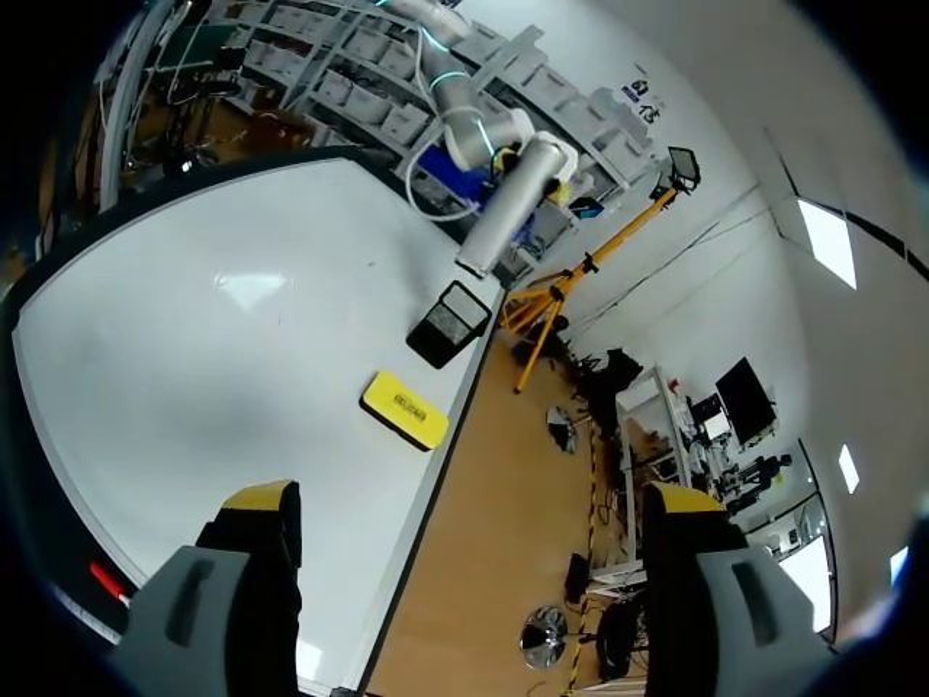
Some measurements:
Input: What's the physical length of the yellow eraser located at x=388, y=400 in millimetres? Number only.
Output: 111
